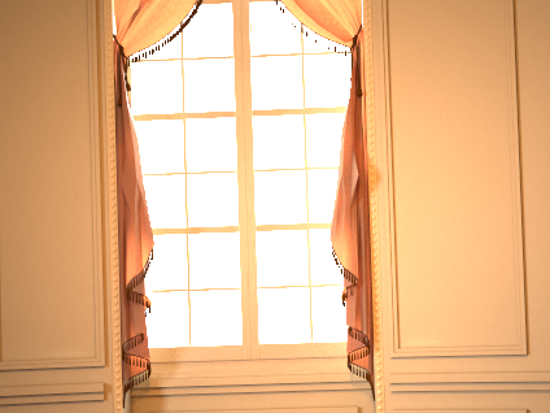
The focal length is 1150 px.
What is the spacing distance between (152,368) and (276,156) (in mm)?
1319

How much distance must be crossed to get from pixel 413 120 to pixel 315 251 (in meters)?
0.89

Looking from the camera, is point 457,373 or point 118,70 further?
point 118,70

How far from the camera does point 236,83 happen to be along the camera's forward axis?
20.6ft

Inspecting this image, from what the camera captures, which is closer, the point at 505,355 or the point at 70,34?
the point at 505,355

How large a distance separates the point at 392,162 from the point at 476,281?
0.74 meters

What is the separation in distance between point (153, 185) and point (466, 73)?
1773 millimetres

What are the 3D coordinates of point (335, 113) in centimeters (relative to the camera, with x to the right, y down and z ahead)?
(33, -50, 623)

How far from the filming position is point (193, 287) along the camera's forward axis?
6.20m

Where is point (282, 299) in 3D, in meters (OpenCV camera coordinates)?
(0.04, 0.50, 6.16)

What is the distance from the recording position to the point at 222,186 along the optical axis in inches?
246

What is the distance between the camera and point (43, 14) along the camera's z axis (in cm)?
606

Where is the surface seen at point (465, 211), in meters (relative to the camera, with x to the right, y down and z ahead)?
(0.95, 0.02, 5.72)

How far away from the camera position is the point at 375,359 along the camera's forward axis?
5.81 metres

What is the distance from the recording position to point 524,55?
5639mm

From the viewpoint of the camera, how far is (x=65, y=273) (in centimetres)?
594

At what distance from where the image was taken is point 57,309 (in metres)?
5.91

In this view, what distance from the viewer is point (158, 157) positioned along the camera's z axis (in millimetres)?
6280

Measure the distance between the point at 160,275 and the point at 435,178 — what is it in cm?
157

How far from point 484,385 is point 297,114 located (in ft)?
5.80
